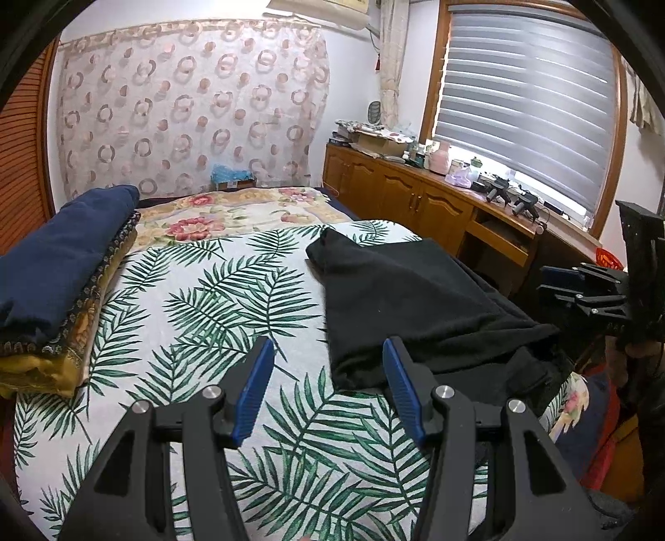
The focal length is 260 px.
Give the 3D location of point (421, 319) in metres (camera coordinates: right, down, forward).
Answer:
(0.096, 0.044, 0.255)

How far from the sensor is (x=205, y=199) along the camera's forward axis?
3.944 ft

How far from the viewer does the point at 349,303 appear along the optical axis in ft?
0.913

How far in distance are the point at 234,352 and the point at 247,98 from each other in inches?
80.07

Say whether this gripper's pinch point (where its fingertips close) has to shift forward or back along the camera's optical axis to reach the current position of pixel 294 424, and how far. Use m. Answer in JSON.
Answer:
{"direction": "forward", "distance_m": 0.043}

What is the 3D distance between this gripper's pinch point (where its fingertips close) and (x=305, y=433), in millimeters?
95

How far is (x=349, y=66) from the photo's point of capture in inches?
67.63

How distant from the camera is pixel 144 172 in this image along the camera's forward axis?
1.424 m

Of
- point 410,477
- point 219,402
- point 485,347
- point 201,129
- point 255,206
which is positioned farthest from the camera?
point 201,129

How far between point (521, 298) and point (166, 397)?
1030 millimetres

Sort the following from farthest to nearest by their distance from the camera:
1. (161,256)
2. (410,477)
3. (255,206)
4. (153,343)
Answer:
(255,206)
(161,256)
(153,343)
(410,477)

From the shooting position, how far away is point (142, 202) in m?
1.073

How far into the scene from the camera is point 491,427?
0.060 meters

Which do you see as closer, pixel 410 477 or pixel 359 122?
pixel 410 477

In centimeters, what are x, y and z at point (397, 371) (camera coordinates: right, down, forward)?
(2.7, 3.7, 9.4)

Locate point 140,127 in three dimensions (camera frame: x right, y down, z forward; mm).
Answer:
(-1372, -1077, 1217)

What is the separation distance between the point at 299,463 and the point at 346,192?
2091 millimetres

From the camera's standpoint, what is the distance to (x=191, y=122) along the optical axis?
1434 mm

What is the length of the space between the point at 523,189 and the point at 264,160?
6.358 ft

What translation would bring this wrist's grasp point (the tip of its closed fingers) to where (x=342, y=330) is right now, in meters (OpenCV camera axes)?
(0.012, 0.019, 0.124)

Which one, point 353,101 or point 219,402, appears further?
point 353,101

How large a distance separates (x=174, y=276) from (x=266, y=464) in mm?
257

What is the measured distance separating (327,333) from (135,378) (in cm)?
19.7

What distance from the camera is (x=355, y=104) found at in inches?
78.16

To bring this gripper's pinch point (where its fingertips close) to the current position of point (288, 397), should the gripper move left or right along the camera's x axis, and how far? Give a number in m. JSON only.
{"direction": "left", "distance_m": 0.034}

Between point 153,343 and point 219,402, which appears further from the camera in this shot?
point 153,343

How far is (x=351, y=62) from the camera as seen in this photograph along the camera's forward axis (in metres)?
1.697
